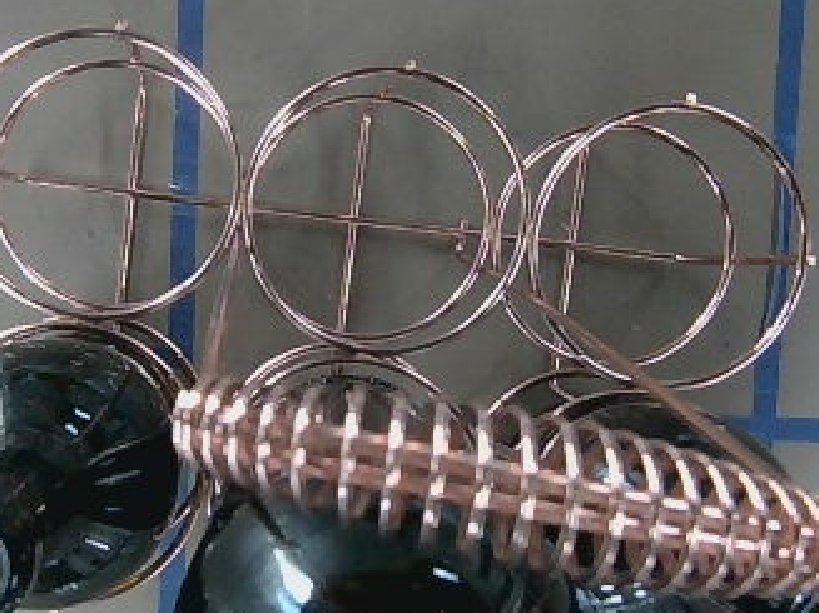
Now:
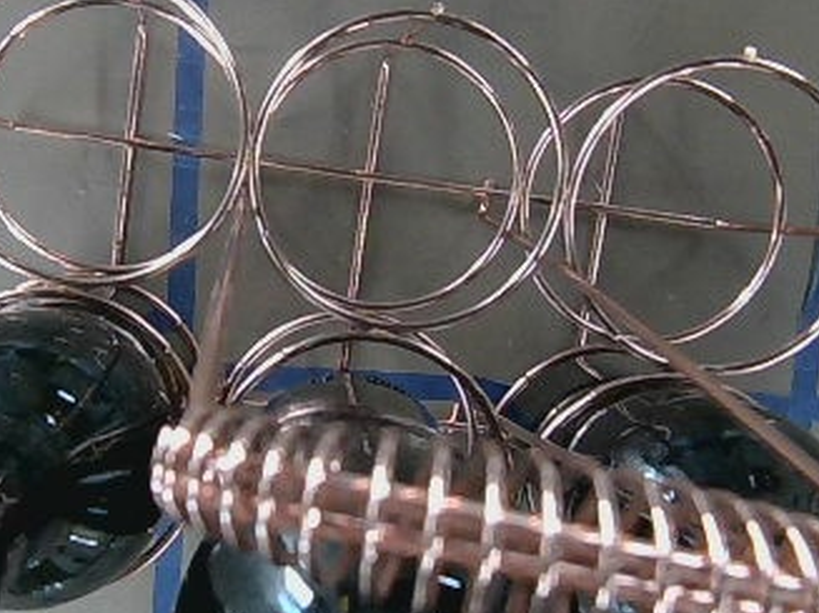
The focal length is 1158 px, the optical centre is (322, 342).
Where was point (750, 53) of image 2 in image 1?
[691, 99]
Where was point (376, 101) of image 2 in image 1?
[359, 151]
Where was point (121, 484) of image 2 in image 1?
[136, 482]
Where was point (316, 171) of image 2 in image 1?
[305, 216]
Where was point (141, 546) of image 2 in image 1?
[147, 556]
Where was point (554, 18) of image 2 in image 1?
[521, 73]
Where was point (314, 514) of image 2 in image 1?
[300, 453]
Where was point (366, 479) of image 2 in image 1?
[343, 425]
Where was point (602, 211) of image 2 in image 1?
[570, 248]
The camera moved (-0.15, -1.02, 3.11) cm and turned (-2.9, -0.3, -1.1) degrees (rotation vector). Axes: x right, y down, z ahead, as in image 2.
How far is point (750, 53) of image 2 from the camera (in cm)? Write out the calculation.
In image 1: (691, 99)
Lens distortion: small
Without the rotation = (691, 99) rotated by (2.9, 0.3, 1.1) degrees = (707, 44)
Disparity in x = 707 − 750 = -43 px
Pixels from centre = 707 − 322 = 385 px
Depth = (focal length × move right − pixels from centre × move ahead) / disparity = (1158 × (-0.15) − 385 × 3.11) / (-43) = (-173.7 − 1197.35) / (-43) = -1371.05 / (-43) = 31.9 cm
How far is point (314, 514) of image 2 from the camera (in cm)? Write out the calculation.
In image 1: (300, 453)
Lens distortion: small
Without the rotation = (300, 453) rotated by (2.9, 0.3, 1.1) degrees = (305, 394)
Disparity in y = 394 − 514 = -120 px
Pixels from centre = 394 − 342 = 52 px
Depth = (focal length × move down − pixels from centre × move ahead) / disparity = (1158 × (-1.02) − 52 × 3.11) / (-120) = (-1181.16 − 161.72) / (-120) = -1342.88 / (-120) = 11.2 cm
